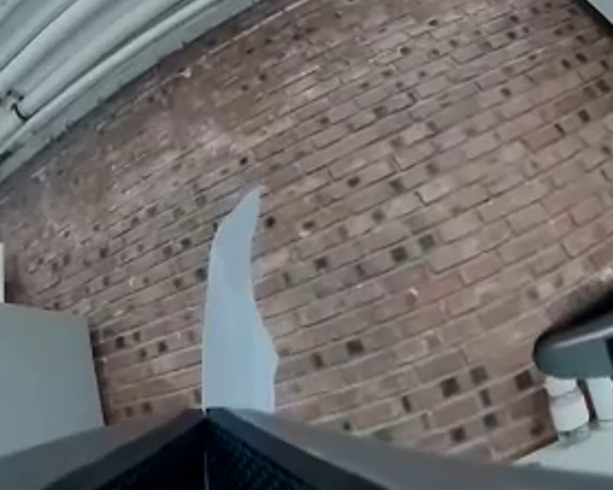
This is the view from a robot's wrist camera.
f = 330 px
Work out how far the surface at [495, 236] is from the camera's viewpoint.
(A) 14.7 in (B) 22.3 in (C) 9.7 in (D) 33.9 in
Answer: (D) 33.9 in
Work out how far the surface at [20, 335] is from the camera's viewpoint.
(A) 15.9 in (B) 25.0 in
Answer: (B) 25.0 in
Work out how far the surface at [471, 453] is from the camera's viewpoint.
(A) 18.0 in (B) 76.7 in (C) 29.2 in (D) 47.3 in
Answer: (C) 29.2 in
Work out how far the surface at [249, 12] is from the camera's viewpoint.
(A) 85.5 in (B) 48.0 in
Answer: (B) 48.0 in
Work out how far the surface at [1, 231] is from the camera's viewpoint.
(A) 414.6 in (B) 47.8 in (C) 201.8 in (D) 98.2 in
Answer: (B) 47.8 in
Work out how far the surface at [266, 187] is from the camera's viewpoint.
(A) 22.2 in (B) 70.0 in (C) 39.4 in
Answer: (C) 39.4 in
